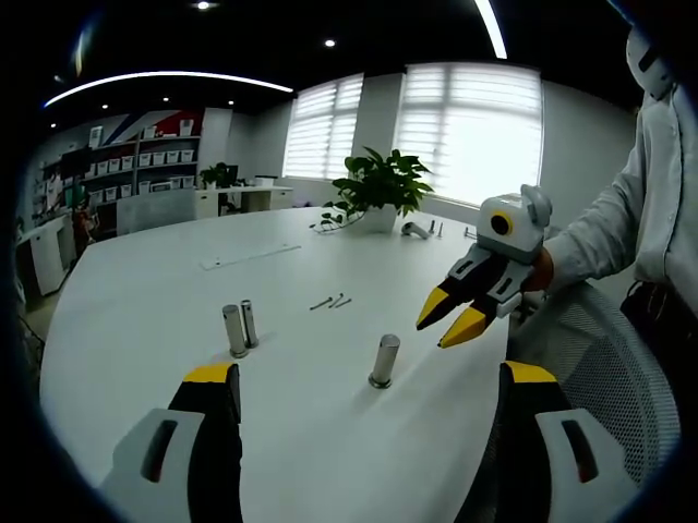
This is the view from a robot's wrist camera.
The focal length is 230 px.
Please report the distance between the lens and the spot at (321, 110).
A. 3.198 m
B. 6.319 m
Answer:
A
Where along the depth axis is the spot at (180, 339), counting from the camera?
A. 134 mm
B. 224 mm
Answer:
B
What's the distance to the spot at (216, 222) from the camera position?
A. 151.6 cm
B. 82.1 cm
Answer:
B
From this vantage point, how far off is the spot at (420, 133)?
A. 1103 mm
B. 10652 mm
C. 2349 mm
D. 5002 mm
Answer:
C
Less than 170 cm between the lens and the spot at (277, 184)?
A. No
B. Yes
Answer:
A
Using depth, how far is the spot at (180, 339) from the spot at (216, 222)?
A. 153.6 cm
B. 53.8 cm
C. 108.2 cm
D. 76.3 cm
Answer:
D
